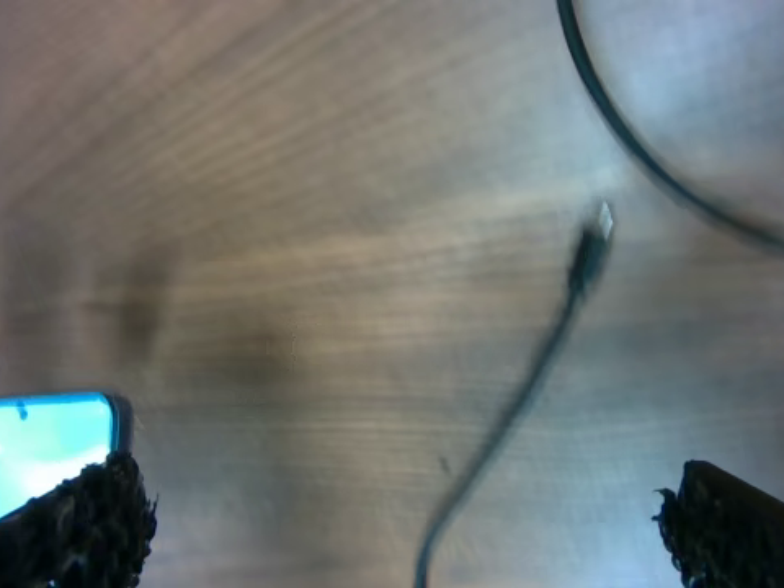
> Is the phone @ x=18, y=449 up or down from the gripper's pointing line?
You'd move down.
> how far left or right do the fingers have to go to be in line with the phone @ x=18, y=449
Estimate: 129 mm to the left.
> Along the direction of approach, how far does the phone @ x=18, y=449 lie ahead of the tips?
Roughly 59 mm.
